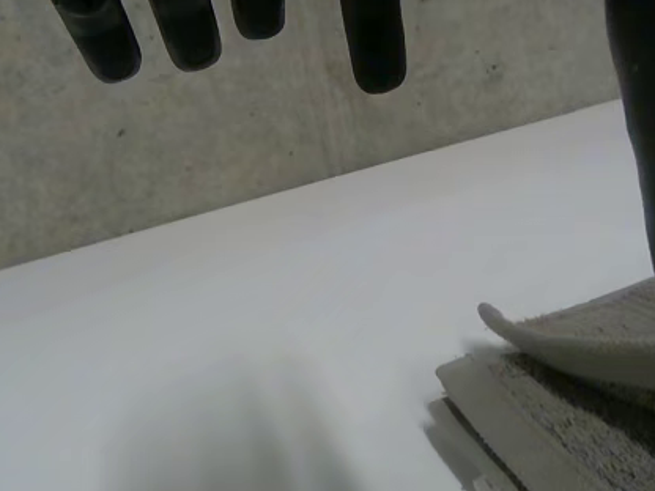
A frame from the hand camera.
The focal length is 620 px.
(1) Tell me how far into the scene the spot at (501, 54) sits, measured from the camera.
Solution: 70.7 cm
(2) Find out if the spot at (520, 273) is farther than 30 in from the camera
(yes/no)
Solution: no
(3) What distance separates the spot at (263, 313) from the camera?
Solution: 42.5 cm
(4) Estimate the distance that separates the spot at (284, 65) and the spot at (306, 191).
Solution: 13.3 cm
